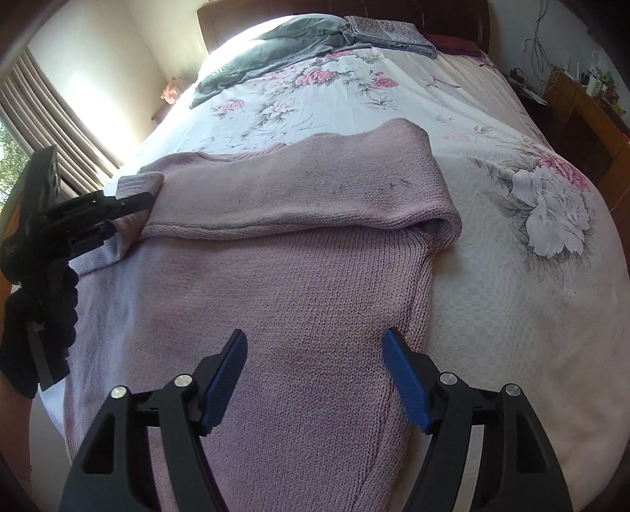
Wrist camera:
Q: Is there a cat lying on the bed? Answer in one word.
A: No
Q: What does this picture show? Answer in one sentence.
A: A pink knitted garment lies partly folded on a bed with a floral sheet, with gripper jaws in the foreground.
Q: From where this photo was taken, how far away is the pink knitted sweater at <299, 284>?
A: Roughly 15.0 cm.
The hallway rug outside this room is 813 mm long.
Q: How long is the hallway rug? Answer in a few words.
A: 813 mm
Q: Give me the range from the camera to the floral bed sheet at <512, 244>.
A: Roughly 15.9 cm.
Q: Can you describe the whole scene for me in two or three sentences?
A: A pink knitted garment is spread on a bed covered by a pale sheet with a floral print, and its top part is folded over. Two dark gripper jaws with blue pads reach in from the bottom, while a gloved hand holds another black device on the left. Behind the bed are a wooden headboard, a curtain and some wooden furniture.
Q: How much distance separates the camera from pixel <518, 286>?
A: Roughly 13.0 cm.
